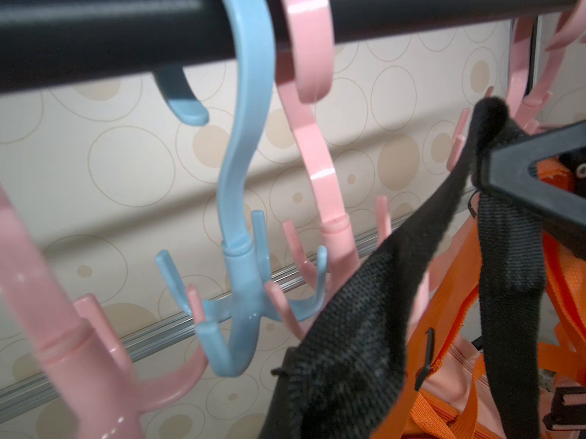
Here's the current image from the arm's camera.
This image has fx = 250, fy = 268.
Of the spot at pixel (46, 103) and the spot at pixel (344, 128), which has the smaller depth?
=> spot at pixel (46, 103)
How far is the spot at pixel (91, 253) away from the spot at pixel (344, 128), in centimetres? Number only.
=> 43.1
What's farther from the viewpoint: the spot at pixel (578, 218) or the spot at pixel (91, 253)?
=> spot at pixel (91, 253)
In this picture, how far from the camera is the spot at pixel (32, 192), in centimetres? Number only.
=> 32.3
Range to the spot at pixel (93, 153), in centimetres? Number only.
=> 33.2
